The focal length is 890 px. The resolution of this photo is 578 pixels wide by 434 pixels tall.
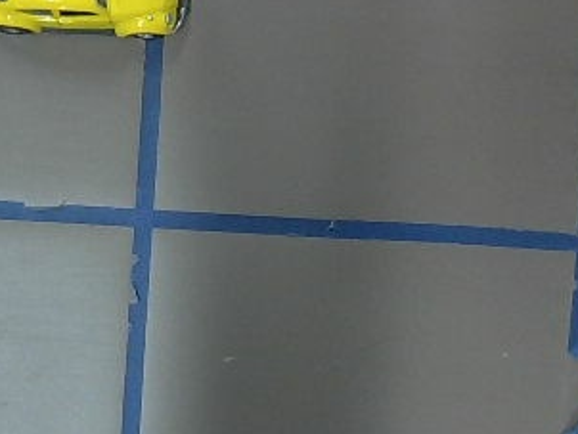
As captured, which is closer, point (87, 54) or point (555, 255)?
point (87, 54)

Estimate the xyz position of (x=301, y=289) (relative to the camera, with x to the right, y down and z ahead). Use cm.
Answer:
(0.7, 4.0, 48.6)

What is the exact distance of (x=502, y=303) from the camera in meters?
0.498

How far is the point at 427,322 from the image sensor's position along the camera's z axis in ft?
1.621

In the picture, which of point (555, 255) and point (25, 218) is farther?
point (555, 255)

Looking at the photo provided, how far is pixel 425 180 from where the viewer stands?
1.609ft

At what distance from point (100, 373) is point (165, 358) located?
36mm

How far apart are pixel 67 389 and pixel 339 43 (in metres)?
0.239

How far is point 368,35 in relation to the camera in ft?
1.586

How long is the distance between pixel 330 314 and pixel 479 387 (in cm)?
9.2

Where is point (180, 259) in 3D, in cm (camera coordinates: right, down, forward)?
(-5.9, 2.3, 47.8)

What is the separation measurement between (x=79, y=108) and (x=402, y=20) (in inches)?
7.09

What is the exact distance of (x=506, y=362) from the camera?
500mm

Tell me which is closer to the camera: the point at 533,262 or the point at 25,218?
the point at 25,218

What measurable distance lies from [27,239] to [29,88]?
8.1 cm

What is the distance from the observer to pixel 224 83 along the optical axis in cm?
47.7

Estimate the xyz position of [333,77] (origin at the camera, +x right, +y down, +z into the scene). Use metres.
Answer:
(0.024, -0.075, 0.483)

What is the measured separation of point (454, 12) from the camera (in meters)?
0.488

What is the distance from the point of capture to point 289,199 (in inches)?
19.02

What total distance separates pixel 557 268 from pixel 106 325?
0.249 m

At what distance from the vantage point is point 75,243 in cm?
47.2
